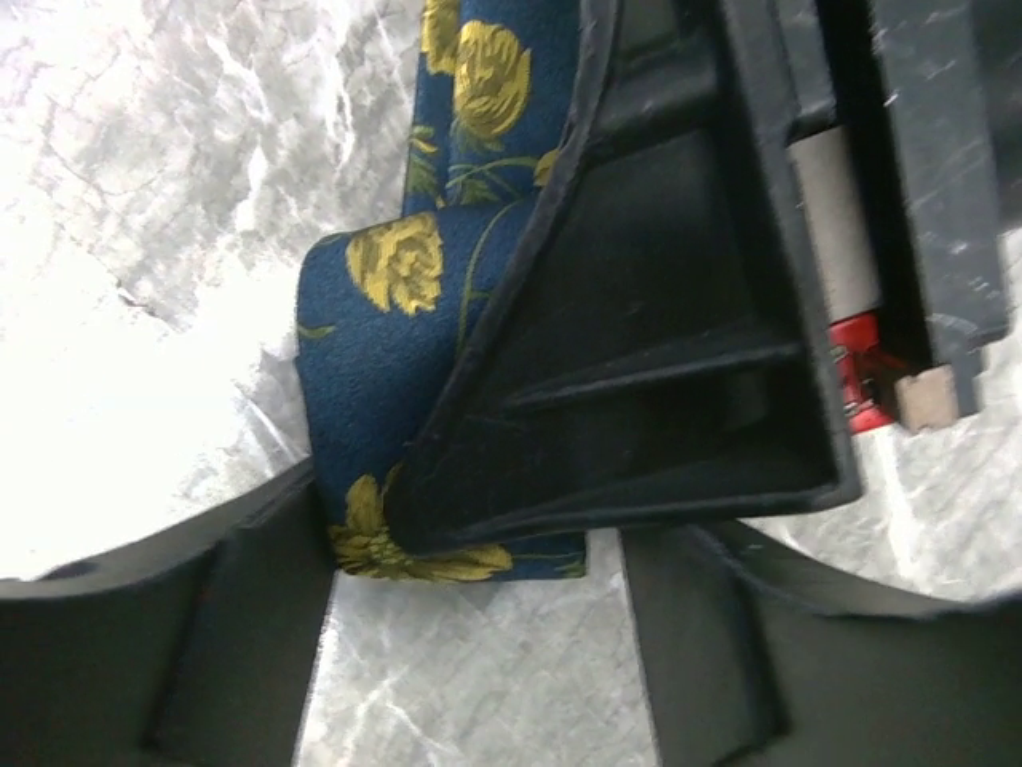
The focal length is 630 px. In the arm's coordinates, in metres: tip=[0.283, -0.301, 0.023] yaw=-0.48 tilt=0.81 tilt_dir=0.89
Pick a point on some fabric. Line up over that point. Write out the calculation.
Fabric: pixel (392, 294)
Spot straight below the gripper: (484, 461)
Gap right in the picture ≈ -0.022 m
Gap up in the picture ≈ 0.037 m
Picture right, in the arm's axes = (cos(yaw), sin(yaw)) = (cos(-0.48), sin(-0.48)) = (0.887, -0.462)
Picture up, in the arm's axes = (-sin(yaw), cos(yaw)) = (0.462, 0.887)
Move = gap right × picture right + gap up × picture up = -0.022 × (0.887, -0.462) + 0.037 × (0.462, 0.887) = (-0.002, 0.043) m
New position = tip + move = (0.283, -0.301) + (-0.002, 0.043) = (0.281, -0.258) m
Distance to move = √((-0.002)² + 0.043²) = 0.043 m
Already lined up (within 0.02 m)? 0.043 ≥ 0.02, so no
